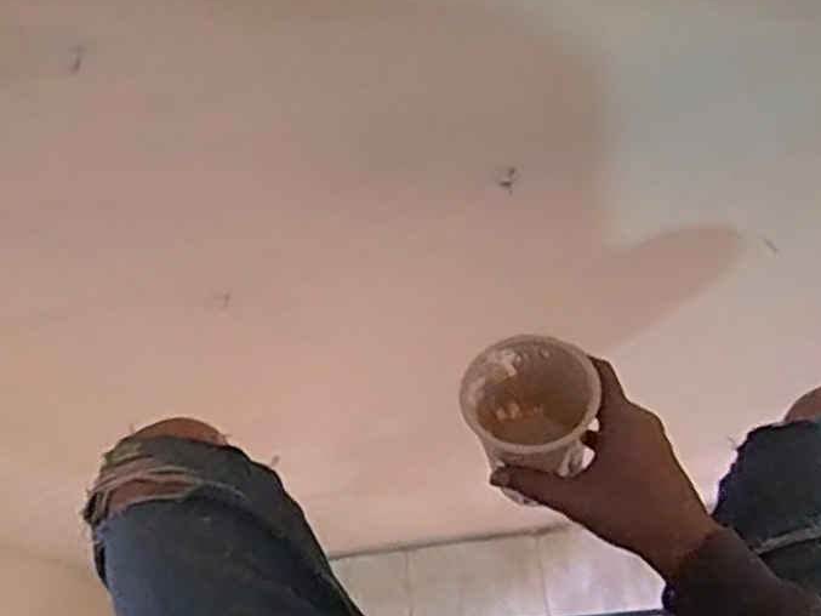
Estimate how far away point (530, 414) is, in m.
0.57
